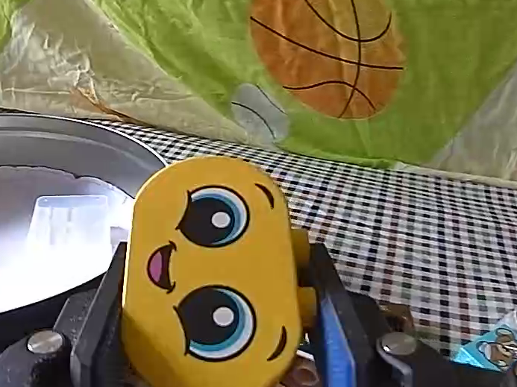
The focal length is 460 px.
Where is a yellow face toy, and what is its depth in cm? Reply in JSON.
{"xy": [211, 305], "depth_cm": 9.1}
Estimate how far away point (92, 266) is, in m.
0.253
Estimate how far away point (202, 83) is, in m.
0.495
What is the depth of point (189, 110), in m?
0.516
